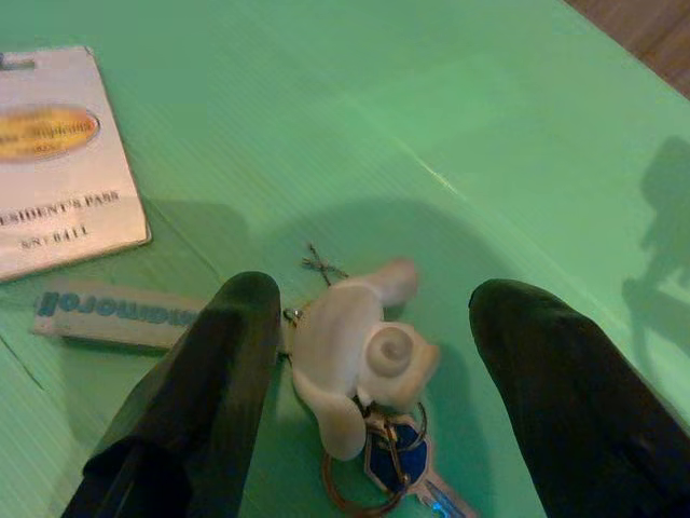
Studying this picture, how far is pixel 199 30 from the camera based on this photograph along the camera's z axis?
168 mm

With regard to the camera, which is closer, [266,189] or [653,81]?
[266,189]

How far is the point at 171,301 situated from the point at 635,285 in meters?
0.164

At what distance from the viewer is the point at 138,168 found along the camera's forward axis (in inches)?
5.54

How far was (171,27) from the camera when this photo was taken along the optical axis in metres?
0.166

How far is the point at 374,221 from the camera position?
0.152 meters

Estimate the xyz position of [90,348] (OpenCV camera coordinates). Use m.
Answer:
(-0.069, 0.023, 0.116)

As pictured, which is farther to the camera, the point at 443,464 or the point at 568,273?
the point at 568,273

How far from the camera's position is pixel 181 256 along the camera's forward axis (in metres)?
0.132

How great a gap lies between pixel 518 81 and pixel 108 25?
169 mm

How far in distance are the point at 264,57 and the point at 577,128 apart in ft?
0.450

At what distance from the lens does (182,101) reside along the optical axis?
0.154 metres

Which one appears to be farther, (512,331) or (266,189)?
(266,189)

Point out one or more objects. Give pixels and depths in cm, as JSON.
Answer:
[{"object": "blue-headed key", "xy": [397, 459], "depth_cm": 11.7}, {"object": "keys", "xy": [360, 367], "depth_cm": 11.1}]

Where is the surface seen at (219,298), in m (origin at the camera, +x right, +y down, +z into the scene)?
(-0.026, 0.007, 0.088)

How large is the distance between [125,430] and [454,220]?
12.7 centimetres

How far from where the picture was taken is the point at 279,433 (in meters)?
0.117

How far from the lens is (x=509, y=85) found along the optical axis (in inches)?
7.64
